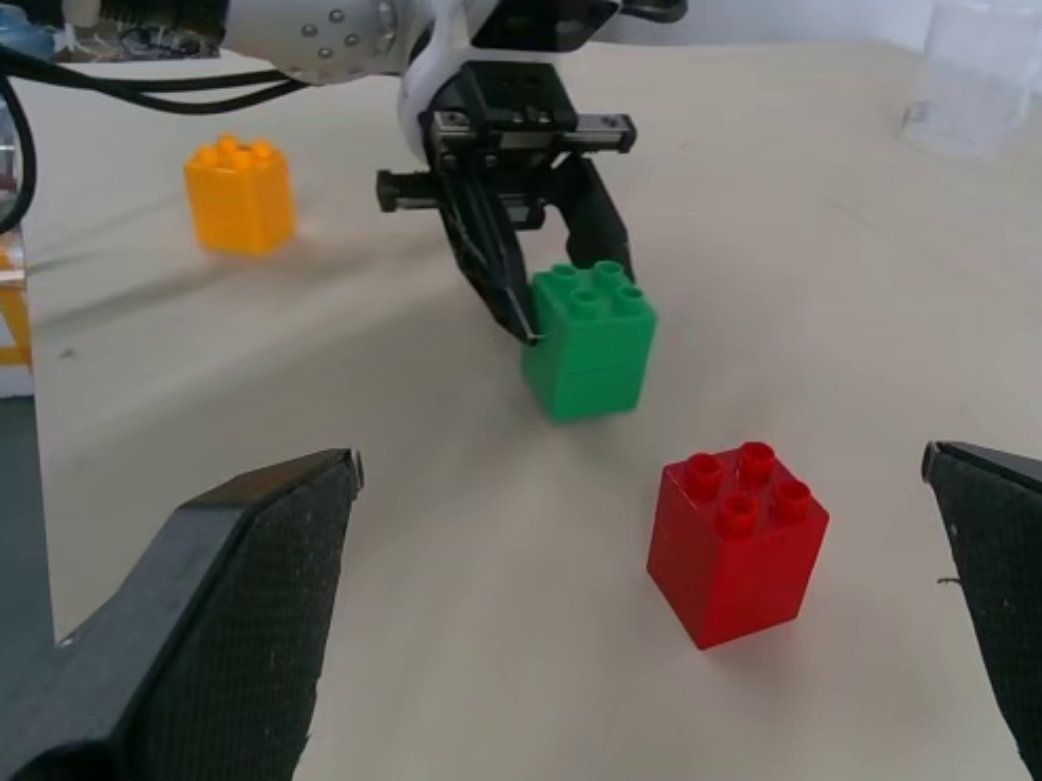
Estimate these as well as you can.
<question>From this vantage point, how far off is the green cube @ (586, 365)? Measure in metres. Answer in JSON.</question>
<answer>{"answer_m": 0.269}</answer>
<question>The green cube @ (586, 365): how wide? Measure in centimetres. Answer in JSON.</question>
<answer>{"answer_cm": 3.4}</answer>
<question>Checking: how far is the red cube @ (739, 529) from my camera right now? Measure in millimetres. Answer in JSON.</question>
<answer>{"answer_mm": 192}</answer>
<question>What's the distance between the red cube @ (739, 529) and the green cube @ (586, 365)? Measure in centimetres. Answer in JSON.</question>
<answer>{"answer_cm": 9.6}</answer>
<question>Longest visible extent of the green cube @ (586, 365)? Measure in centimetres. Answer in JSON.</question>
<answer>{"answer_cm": 5.2}</answer>
